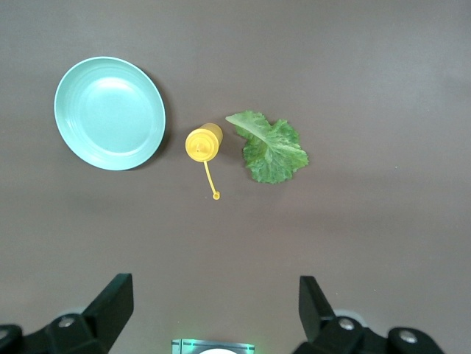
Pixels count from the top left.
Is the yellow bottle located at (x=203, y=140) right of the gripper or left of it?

left

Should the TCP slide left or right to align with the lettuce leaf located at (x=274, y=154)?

right

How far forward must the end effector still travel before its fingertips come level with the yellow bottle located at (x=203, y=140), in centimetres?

24 centimetres

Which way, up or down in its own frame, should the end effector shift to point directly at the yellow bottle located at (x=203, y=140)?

up

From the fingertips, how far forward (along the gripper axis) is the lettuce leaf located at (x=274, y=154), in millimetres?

377 millimetres

